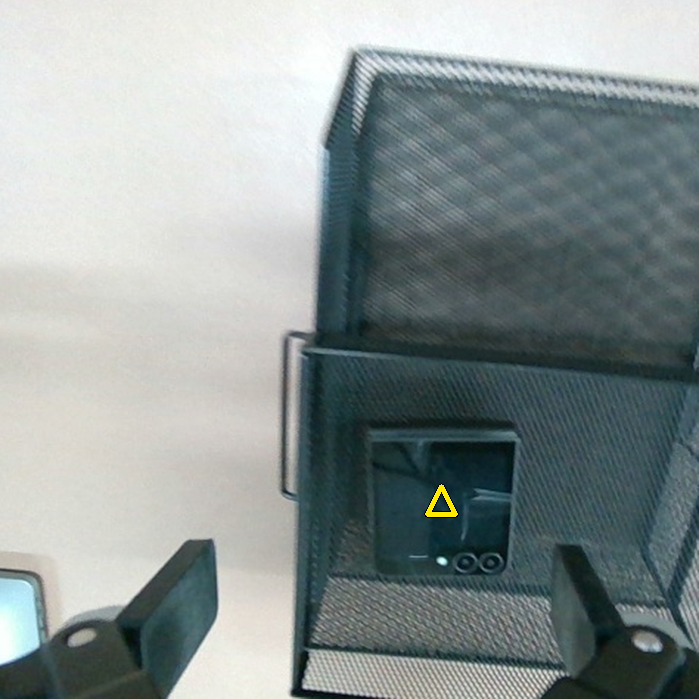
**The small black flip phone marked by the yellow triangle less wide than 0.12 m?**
Yes.

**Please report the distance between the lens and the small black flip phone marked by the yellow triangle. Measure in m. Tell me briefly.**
0.281 m.

